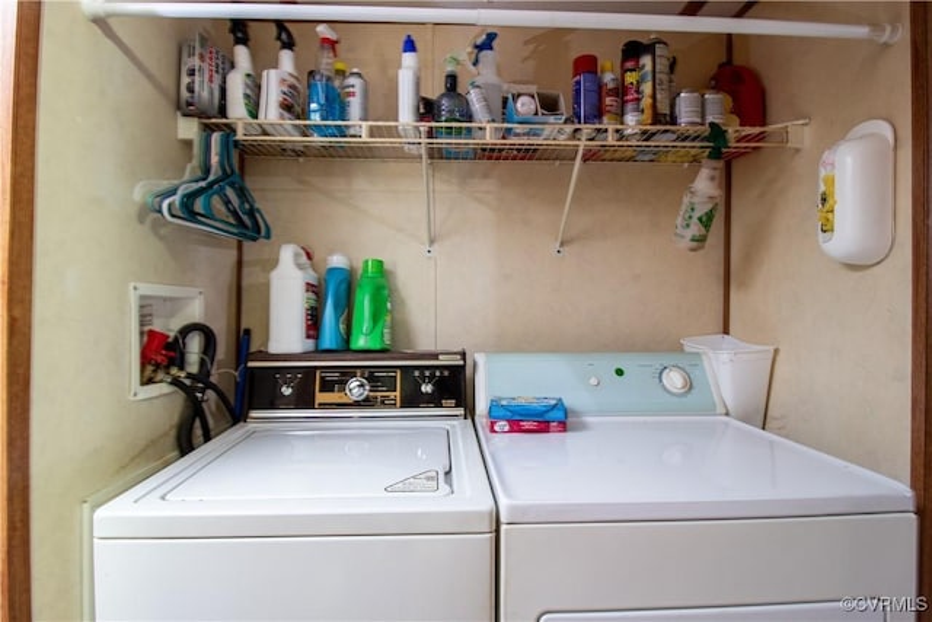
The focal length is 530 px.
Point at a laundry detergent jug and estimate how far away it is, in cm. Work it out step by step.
Pixel: (293, 303)
Endpoints: (291, 353), (294, 245)
Size in the image = √((294 - 291)² + (353 - 245)²) = 108 px
Real size ≈ 27.0 cm
Distance = focal length × real size / size in the image = 530 × 27.0 / 108 = 132.5 cm
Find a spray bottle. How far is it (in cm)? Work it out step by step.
Pixel: (702, 197)
Endpoints: (688, 249), (721, 127)
Size in the image = √((721 - 688)² + (249 - 127)²) = 126 px
Real size ≈ 30.6 cm
Distance = focal length × real size / size in the image = 530 × 30.6 / 126 = 128.7 cm
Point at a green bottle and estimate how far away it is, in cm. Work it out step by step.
Pixel: (372, 309)
Endpoints: (370, 348), (373, 260)
Size in the image = √((373 - 370)² + (348 - 260)²) = 88 px
Real size ≈ 22.8 cm
Distance = focal length × real size / size in the image = 530 × 22.8 / 88 = 137.3 cm
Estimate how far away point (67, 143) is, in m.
0.869
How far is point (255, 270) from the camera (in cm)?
142.2
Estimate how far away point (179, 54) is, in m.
1.159
